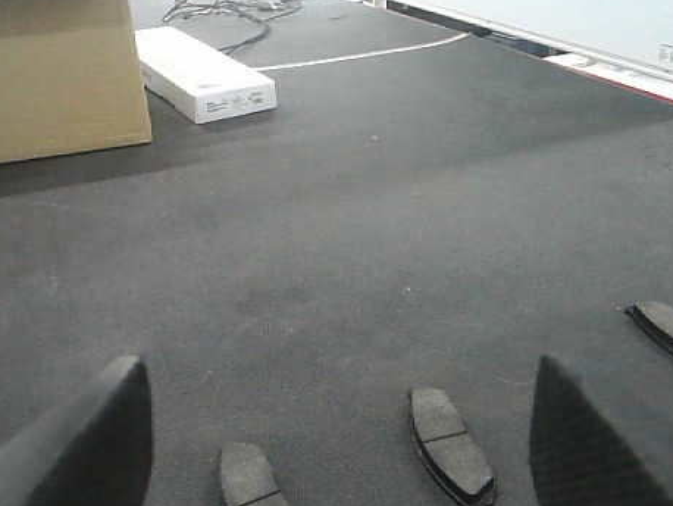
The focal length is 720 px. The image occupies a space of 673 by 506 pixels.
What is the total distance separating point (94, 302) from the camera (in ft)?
2.20

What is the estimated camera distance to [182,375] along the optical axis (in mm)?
567

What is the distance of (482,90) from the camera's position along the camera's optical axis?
1209 mm

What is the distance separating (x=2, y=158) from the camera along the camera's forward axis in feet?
3.24

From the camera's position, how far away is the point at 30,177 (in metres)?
0.95

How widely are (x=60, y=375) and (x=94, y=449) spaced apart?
51.2 centimetres

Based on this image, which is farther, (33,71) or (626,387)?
(33,71)

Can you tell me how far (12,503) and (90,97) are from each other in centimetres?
98.6

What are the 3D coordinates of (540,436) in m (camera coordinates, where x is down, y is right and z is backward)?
(0.031, 0.034, -0.123)

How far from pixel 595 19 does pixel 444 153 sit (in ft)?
1.69

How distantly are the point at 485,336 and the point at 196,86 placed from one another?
28.56 inches

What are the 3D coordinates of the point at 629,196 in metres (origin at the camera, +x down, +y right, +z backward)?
(-0.064, 0.329, -0.811)

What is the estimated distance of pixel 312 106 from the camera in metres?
1.17

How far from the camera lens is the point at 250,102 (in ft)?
3.76

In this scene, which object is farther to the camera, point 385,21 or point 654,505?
point 385,21

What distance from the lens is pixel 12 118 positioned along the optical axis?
3.179 feet

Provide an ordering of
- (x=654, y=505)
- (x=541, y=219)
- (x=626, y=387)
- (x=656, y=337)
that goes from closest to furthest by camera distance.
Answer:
(x=654, y=505)
(x=626, y=387)
(x=656, y=337)
(x=541, y=219)

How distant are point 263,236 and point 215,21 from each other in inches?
49.57

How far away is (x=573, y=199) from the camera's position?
81.1 centimetres

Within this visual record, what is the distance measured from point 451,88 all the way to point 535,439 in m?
1.15

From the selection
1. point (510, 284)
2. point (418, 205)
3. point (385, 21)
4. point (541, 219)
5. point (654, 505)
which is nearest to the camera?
point (654, 505)

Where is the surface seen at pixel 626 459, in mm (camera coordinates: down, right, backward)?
(26, 37, -94)

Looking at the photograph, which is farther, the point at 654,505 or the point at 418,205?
the point at 418,205
